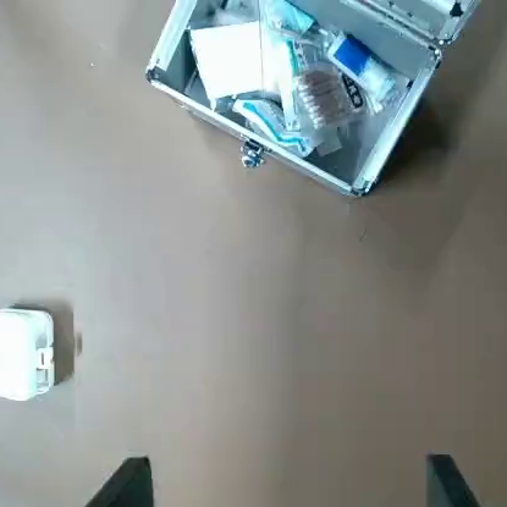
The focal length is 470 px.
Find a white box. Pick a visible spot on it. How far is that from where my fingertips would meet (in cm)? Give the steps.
Where the fingertips would meet: pixel (293, 461), depth ~ 15.6 cm
White box: pixel (16, 352), depth ~ 58.0 cm
Ahead = object depth - fingertip depth = 58.0 - 15.6 = 42.4 cm
Right of the fingertips ~ -36.6 cm
Down from the fingertips ~ 1.6 cm
Total distance = sqrt(ahead**2 + right**2 + down**2) = sqrt(42.4**2 + (-36.6)**2 + 1.6**2) = 56.0 cm
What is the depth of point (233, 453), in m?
0.648
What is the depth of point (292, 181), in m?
0.588
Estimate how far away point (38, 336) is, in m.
0.595
